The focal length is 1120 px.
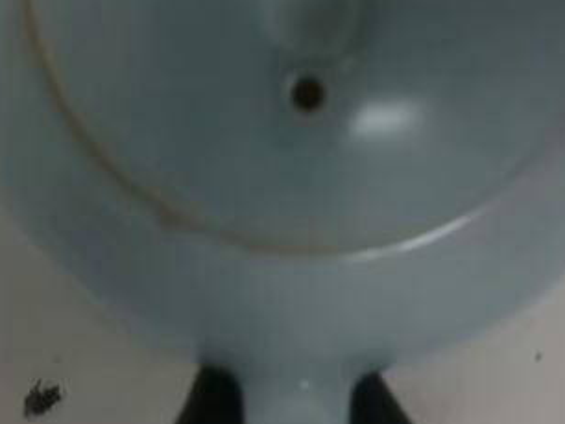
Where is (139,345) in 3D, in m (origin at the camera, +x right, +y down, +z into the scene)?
(-0.032, 0.029, 0.249)

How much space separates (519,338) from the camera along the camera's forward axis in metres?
0.229

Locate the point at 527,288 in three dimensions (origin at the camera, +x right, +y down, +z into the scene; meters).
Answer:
(0.048, 0.015, 0.224)

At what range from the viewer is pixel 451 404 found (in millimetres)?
234

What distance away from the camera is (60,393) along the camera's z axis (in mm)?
257

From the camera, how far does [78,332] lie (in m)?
0.254

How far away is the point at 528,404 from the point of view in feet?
0.756

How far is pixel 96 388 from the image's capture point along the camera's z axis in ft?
0.835

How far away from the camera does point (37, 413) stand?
259 mm

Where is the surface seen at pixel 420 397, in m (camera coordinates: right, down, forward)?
(0.028, 0.038, 0.236)

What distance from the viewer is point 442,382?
235mm

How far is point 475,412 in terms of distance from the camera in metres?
0.233
